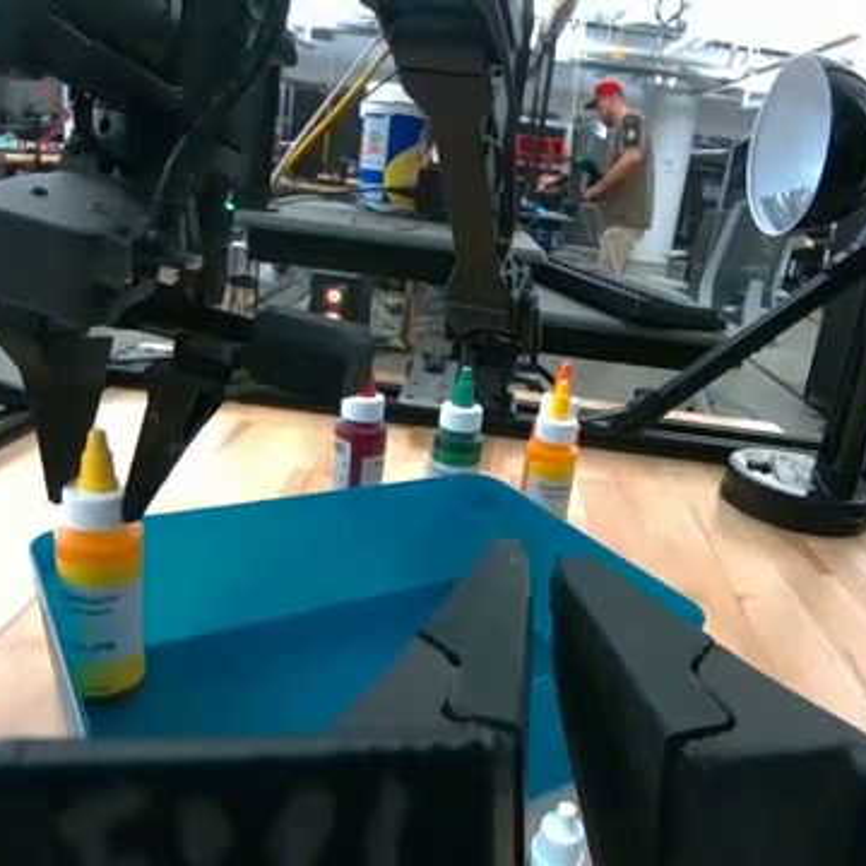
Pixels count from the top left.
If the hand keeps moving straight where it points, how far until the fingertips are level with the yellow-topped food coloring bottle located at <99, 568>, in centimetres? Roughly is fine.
approximately 21 centimetres
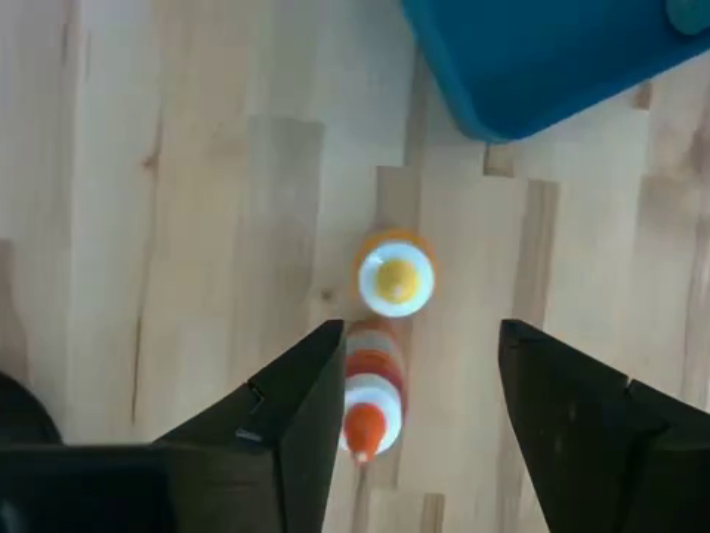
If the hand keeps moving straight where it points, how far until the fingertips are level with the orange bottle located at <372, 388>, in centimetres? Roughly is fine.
approximately 5 centimetres
